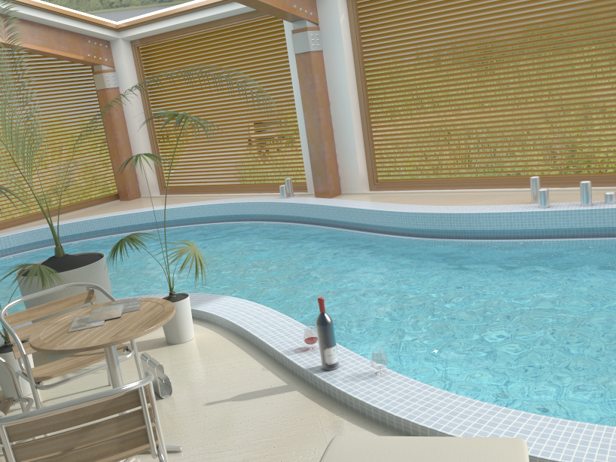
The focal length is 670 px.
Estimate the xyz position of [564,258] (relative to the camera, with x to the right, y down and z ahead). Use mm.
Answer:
(2505, 272, 6464)

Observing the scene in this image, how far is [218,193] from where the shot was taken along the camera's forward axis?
1250 centimetres

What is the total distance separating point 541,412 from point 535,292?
2073mm

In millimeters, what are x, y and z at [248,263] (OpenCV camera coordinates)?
(-713, 392, 8084)

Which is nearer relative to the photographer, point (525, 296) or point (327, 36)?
point (525, 296)

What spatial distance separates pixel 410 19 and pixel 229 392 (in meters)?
7.09

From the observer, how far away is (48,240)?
11.1 m

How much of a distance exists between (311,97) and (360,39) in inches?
43.6

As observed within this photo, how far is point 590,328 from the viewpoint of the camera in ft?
15.6

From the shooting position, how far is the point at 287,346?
437cm

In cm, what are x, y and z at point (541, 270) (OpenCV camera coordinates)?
(219, 37, 623)

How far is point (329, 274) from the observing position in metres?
7.11

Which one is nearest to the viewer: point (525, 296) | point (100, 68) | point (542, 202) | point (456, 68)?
point (525, 296)

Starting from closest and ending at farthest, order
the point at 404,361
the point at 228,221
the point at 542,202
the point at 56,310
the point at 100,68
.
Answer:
1. the point at 56,310
2. the point at 404,361
3. the point at 542,202
4. the point at 228,221
5. the point at 100,68

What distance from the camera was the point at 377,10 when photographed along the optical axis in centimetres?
984

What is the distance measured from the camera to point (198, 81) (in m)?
12.4

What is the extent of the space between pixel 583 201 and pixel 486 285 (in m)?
1.81

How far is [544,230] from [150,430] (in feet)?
18.7

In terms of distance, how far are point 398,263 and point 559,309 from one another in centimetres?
220

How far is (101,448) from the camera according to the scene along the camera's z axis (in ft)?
8.45

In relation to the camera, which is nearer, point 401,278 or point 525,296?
point 525,296

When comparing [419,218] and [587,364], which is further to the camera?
[419,218]

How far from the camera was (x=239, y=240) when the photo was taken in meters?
9.43
